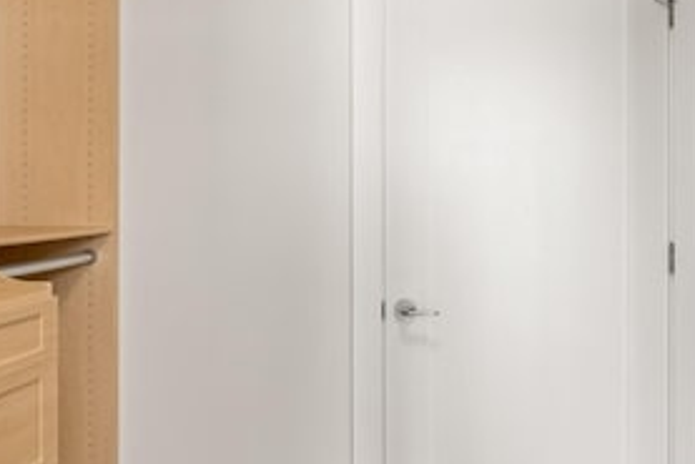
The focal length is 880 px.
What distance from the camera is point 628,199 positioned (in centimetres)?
263

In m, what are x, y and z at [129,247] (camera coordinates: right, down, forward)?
(-0.66, 0.04, 2.85)

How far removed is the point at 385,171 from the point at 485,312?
53 centimetres

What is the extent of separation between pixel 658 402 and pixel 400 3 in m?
1.47

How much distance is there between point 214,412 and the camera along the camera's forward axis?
9.29ft

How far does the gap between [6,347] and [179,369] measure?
0.99 metres

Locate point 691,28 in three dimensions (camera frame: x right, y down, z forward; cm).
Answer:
(106, -63, 257)

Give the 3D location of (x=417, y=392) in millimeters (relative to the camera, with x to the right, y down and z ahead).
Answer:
(225, 493, 2748)

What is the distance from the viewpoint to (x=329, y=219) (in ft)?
9.03

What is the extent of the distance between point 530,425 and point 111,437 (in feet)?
4.21

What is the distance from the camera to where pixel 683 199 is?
259 centimetres

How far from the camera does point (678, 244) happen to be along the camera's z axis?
260 centimetres

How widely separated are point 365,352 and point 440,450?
38 centimetres

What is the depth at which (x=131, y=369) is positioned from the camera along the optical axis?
9.39 feet

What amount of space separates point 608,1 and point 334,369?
1.42 m

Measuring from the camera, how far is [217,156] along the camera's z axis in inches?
110

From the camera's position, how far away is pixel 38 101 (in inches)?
112

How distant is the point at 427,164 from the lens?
2.71 metres
